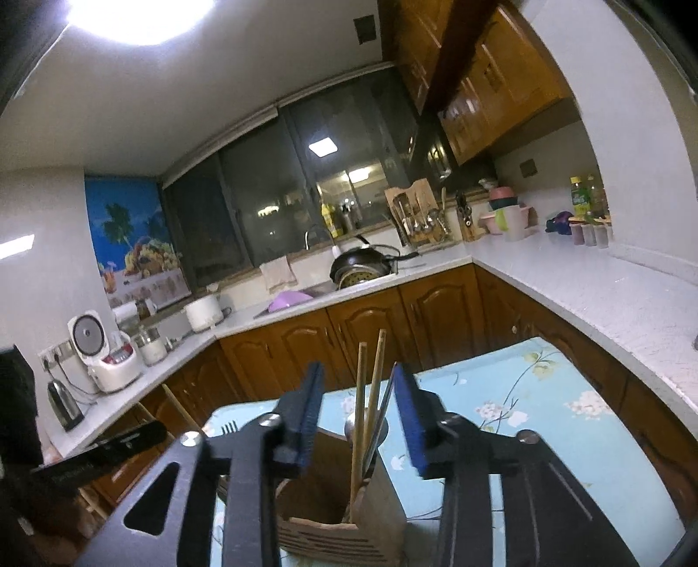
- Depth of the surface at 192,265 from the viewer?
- 2.12 m
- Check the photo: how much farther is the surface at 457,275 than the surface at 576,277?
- 0.65 m
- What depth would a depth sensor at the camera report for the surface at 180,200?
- 1.97 m
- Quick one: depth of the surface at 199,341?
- 1.37 m
